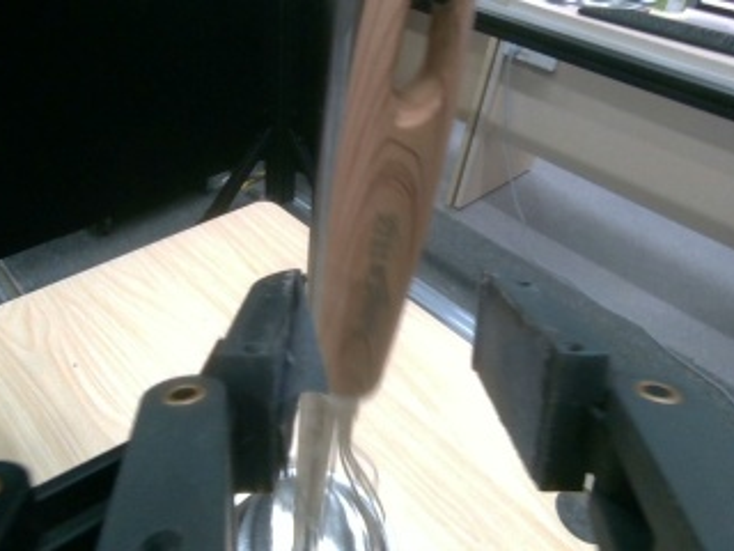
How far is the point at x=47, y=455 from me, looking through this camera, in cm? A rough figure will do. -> ~40 centimeters.
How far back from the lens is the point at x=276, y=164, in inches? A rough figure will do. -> ~65 inches.
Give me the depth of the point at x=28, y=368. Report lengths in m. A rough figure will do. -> ~0.46 meters.
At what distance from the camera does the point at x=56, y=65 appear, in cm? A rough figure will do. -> ~106 centimeters.
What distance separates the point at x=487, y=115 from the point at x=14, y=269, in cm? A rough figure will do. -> ~160 centimeters.
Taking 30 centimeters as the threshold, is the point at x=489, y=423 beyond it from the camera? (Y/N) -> Y.
